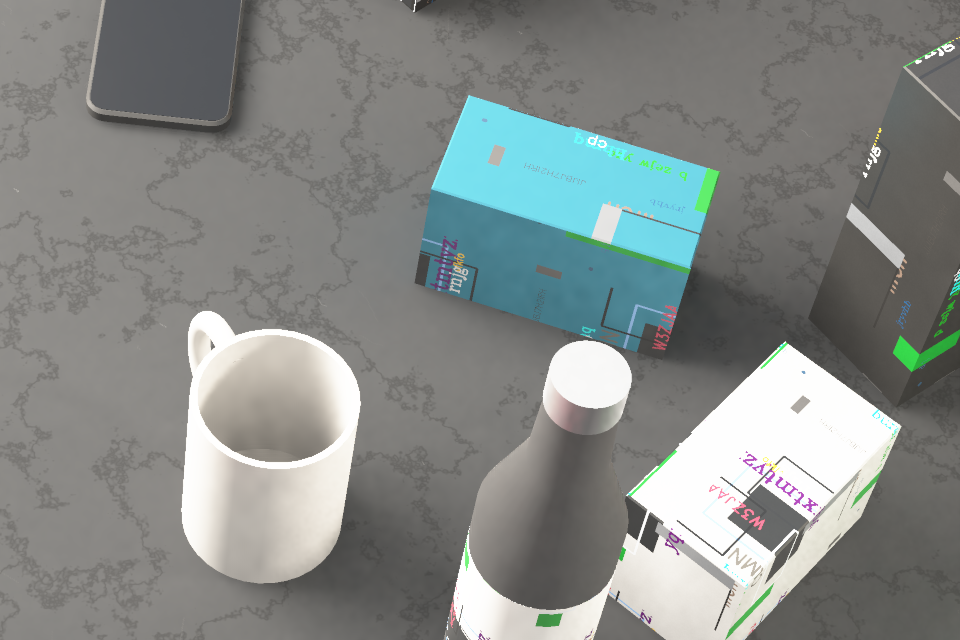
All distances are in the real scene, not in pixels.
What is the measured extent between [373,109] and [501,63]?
75 mm

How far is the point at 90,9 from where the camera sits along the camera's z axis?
4.413 feet

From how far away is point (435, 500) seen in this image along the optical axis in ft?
3.92

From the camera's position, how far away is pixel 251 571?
3.773 feet

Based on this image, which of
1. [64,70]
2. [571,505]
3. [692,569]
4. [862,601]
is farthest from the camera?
[64,70]

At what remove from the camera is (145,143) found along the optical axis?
1.30m

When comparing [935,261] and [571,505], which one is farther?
[935,261]

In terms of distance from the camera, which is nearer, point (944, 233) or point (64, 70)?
point (944, 233)

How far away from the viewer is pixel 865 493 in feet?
3.91

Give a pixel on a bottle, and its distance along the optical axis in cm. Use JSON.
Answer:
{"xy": [550, 513], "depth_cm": 99.8}

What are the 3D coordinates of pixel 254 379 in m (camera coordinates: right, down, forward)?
(-0.098, 0.026, 1.150)

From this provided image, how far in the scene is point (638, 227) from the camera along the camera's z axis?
1211 mm

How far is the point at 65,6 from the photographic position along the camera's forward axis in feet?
4.41

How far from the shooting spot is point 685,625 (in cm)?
114.8

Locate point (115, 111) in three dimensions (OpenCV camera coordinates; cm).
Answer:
(-17.8, -10.2, 129.6)

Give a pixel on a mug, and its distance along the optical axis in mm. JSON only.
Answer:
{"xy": [272, 422], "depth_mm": 1178}

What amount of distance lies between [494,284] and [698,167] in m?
0.11

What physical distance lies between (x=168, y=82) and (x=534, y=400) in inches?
9.79

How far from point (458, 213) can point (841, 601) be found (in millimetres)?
246
